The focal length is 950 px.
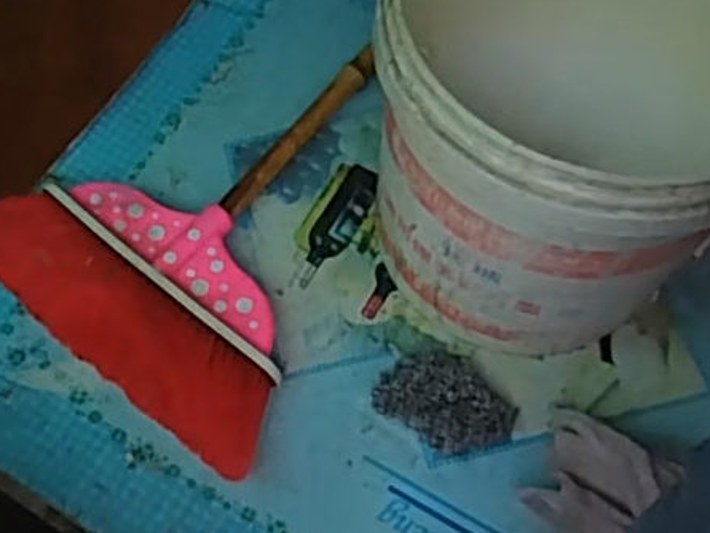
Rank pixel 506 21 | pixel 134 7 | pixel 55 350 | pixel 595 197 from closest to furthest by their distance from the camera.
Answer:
pixel 595 197
pixel 506 21
pixel 55 350
pixel 134 7

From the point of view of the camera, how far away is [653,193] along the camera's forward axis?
59.1 centimetres

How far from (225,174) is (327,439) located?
28.3cm

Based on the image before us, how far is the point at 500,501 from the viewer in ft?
2.68

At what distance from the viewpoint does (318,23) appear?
3.361ft

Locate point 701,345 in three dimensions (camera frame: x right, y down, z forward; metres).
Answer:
(0.305, 0.070, 0.896)

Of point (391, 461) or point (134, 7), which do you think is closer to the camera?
point (391, 461)

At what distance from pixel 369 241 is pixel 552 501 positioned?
0.28 metres

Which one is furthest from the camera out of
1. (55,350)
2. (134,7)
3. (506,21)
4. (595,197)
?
(134,7)

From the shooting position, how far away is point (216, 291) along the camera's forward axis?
84.1 cm

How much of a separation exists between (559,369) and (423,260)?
0.567ft

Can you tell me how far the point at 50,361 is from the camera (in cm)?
84.1

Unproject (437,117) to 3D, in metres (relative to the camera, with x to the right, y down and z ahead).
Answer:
(0.052, -0.095, 0.612)

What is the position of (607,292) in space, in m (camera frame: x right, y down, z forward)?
(0.189, 0.019, 0.755)

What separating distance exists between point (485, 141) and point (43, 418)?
0.47m

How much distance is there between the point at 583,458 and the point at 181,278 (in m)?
0.37

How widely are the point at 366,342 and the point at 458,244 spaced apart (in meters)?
0.17

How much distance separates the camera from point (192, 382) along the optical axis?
0.78m

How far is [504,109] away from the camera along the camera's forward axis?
2.584ft

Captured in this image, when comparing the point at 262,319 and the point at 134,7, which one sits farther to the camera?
the point at 134,7

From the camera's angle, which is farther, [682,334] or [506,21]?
[682,334]

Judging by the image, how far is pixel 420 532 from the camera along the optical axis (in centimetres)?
80.3

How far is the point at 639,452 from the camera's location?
77.9 cm
